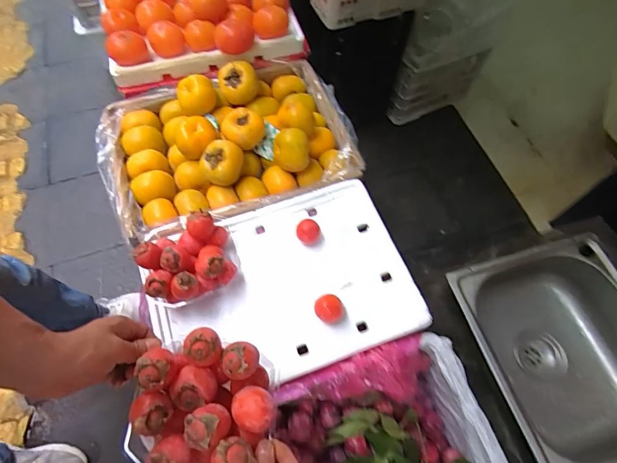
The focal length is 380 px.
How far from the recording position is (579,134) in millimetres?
1431

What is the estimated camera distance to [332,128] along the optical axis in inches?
30.94

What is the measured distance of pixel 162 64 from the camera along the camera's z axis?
2.572 feet

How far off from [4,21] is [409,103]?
151.1cm

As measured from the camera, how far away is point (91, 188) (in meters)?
1.159

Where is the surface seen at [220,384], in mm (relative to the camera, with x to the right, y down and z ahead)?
(-106, 185, 455)

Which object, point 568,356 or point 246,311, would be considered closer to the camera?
point 246,311

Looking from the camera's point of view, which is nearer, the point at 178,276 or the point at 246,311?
the point at 178,276

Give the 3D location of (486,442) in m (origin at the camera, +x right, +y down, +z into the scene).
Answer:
(0.256, 0.303, 0.541)

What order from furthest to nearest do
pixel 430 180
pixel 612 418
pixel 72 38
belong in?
pixel 72 38, pixel 430 180, pixel 612 418

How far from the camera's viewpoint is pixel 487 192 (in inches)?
44.96

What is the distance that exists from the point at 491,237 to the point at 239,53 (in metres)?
0.826

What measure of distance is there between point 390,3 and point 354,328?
2.223ft

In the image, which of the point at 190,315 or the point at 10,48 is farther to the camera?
the point at 10,48

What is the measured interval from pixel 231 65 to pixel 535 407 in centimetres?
97.1

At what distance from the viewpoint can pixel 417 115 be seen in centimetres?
127.8

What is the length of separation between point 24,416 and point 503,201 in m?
1.372

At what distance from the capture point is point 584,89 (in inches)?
53.99

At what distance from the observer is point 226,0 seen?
0.772 meters

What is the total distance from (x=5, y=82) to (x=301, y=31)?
3.688 ft

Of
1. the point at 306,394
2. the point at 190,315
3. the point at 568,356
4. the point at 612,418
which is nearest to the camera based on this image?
the point at 306,394

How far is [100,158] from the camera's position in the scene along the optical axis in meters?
0.733

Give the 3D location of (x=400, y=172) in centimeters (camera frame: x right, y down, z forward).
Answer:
(29.6, -19.0, 121.5)
